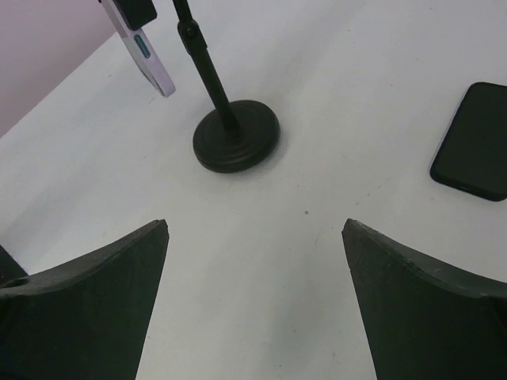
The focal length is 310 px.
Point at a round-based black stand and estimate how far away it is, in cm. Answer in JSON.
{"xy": [234, 150], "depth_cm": 38.4}
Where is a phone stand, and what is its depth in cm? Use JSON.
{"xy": [238, 134], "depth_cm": 39.4}
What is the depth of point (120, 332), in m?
0.099
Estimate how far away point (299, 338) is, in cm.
29.2
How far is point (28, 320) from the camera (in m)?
0.060
